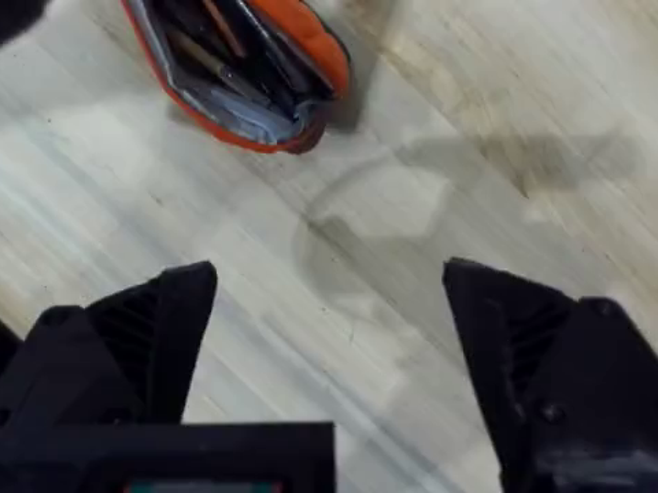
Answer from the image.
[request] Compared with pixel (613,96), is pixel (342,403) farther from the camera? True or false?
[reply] true
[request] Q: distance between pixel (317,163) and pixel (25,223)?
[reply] 270 mm
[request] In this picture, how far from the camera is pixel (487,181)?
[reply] 388 mm
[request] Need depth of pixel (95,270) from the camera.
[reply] 447 mm
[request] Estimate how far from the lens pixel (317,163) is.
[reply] 402 mm
